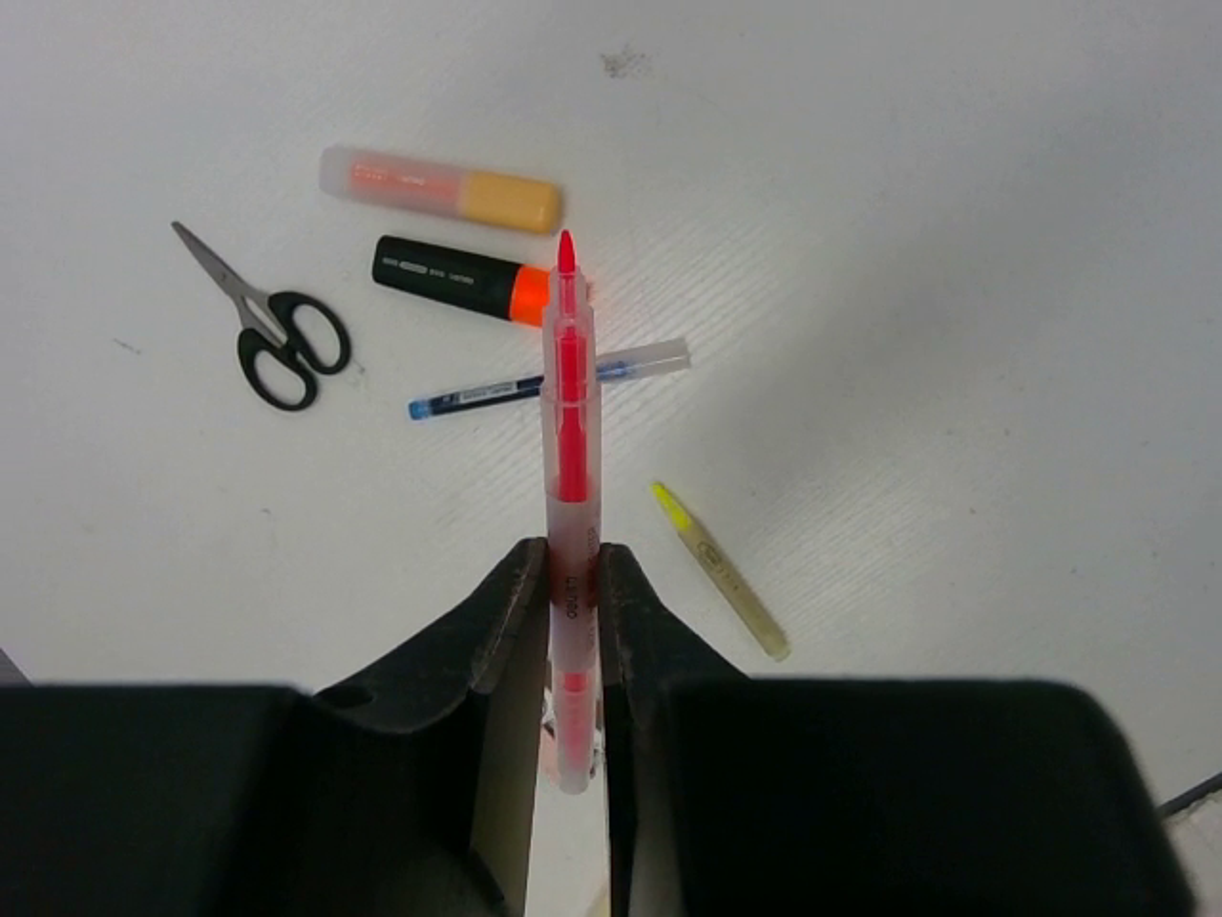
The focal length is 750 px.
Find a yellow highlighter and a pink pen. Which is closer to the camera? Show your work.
Yellow highlighter: pixel (745, 602), depth ≈ 36.8 cm
Pink pen: pixel (569, 400), depth ≈ 11.9 cm
Compare the depths: 11.9 < 36.8
Answer: pink pen
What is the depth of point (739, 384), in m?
0.36
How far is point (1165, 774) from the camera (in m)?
0.35
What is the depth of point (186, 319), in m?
0.39
